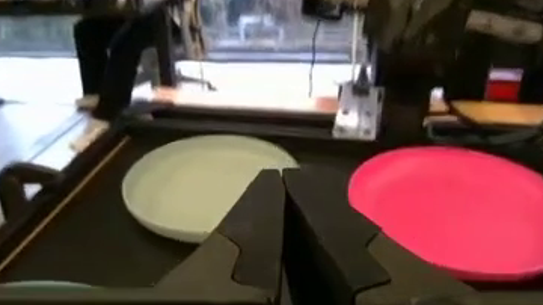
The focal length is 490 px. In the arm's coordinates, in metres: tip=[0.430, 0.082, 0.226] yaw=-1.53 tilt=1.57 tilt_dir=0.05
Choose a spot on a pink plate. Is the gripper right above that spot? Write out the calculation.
Pink plate: pixel (463, 206)
Spot straight below the gripper: below the picture
Gap right in the picture: about 0.205 m
Gap up in the picture: about 0.317 m
Picture right, in the arm's axes = (cos(yaw), sin(yaw)) = (cos(-1.53), sin(-1.53)) = (0.041, -0.999)
Picture up, in the arm's axes = (-sin(yaw), cos(yaw)) = (0.999, 0.041)
Move = gap right * picture right + gap up * picture up = 0.205 * (0.041, -0.999) + 0.317 * (0.999, 0.041) = (0.325, -0.192) m
New position = tip + move = (0.430, 0.082) + (0.325, -0.192) = (0.755, -0.110) m
Distance to move = sqrt(0.325^2 + (-0.192)^2) = 0.377 m
Lined up (within 0.02 m)? 0.377 >= 0.02, so no
